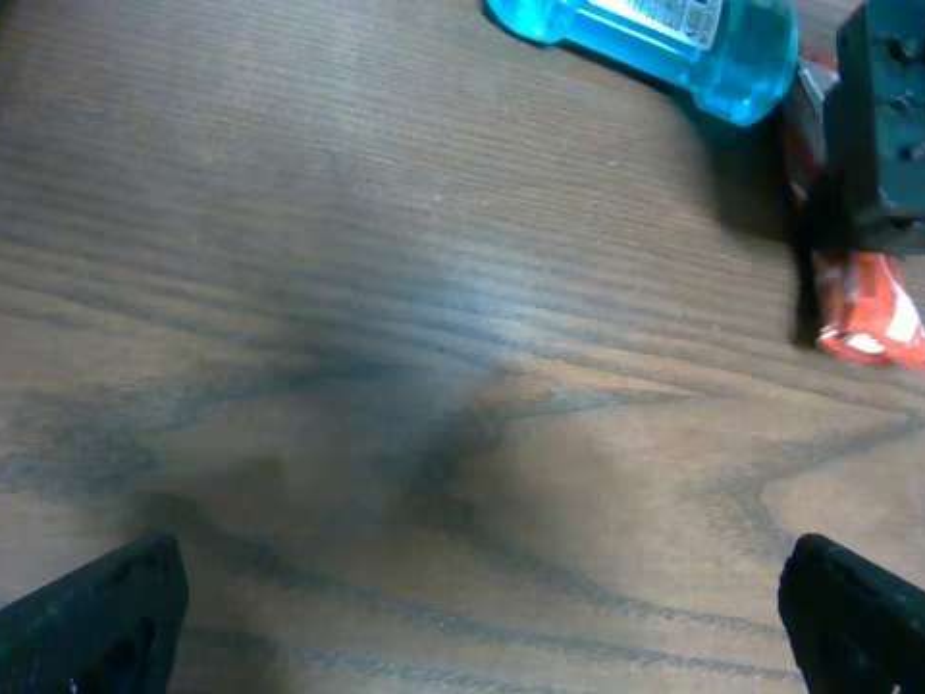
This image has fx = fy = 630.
The arm's lateral step to align the jaws with the teal Listerine bottle is 9.6 centimeters right.
In gripper coordinates, the vertical delta from the gripper's pointing axis to the teal Listerine bottle is 7.1 centimeters up.
